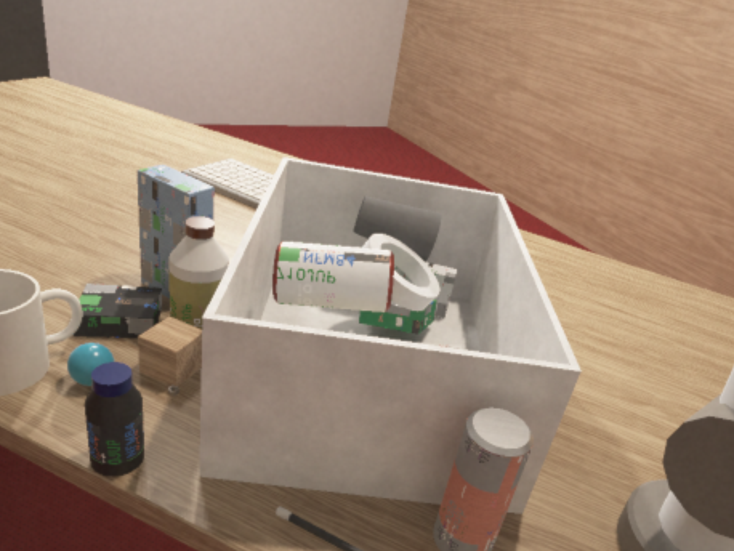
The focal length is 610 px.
<question>Compute the depth of the pencil near (345, 546) in camera coordinates.
[1] 49.5 cm [2] 78.2 cm [3] 31.3 cm</question>
<answer>1</answer>
<question>Tell me how far into the scene the cube near (170, 351) sits, measured from the camera.
[1] 251.2 cm [2] 503.7 cm [3] 125.3 cm [4] 62.5 cm</question>
<answer>4</answer>
<question>Tell me: the spot at pixel (651, 282) or the ball near (87, 361), which is nearer the camera?
[1] the ball near (87, 361) [2] the spot at pixel (651, 282)</question>
<answer>1</answer>
<question>Estimate the camera's range to the spot at pixel (585, 301).
[1] 65.7 cm [2] 96.3 cm [3] 44.8 cm</question>
<answer>2</answer>
<question>whether the spot at pixel (473, 284) is farther from the viewer than the spot at pixel (548, 268)
[1] No [2] Yes</question>
<answer>1</answer>
<question>Find the real distance, not the image one, between the cube near (170, 351) and the ball near (87, 361).
[1] 3.0 cm [2] 4.8 cm [3] 7.7 cm</question>
<answer>3</answer>
